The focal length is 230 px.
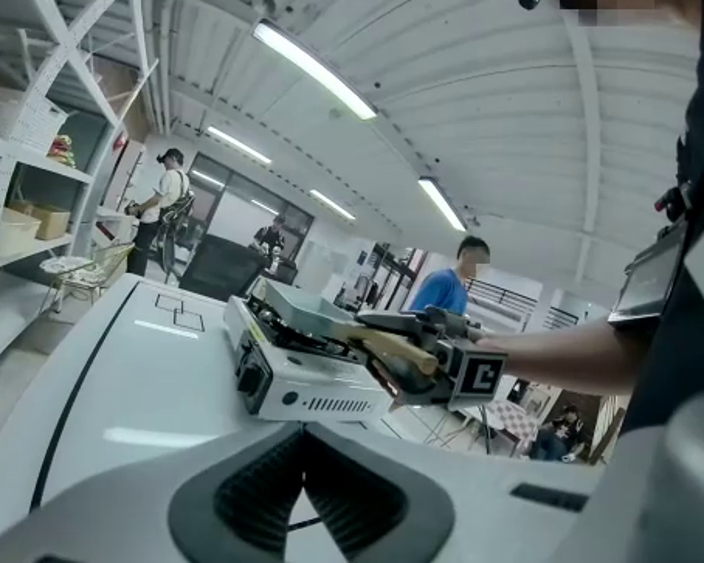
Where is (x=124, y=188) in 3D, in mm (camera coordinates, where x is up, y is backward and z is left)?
(1516, -2371, 3177)

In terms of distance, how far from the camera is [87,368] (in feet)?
0.477

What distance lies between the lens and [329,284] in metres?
5.029

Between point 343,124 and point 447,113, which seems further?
point 343,124

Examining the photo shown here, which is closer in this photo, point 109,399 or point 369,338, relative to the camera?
point 109,399

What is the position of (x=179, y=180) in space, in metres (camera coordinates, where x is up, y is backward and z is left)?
(1.041, -1.821, 1.600)

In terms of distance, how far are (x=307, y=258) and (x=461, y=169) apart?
126.84 inches

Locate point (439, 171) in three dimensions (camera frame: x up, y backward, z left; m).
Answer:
(1.432, -2.976, -1.159)

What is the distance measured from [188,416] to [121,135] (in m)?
2.227

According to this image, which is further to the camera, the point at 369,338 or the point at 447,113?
the point at 447,113

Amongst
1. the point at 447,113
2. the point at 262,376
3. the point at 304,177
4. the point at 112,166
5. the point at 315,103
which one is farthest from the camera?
the point at 304,177

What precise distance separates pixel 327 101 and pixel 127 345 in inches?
120.16

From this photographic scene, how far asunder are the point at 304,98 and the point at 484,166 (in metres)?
2.160

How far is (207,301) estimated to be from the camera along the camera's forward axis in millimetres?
576

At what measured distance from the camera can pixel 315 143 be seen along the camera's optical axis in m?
3.406

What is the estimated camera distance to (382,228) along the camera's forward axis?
16.632 ft

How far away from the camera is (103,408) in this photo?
0.403 feet

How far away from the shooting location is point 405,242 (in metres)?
5.219

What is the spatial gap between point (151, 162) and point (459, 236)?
610.4cm

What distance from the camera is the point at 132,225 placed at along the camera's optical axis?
109.00 inches

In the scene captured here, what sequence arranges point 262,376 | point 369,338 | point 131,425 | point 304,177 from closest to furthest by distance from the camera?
point 131,425, point 262,376, point 369,338, point 304,177

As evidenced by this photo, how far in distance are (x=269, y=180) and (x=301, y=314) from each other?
5.047 m

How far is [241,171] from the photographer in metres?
4.316
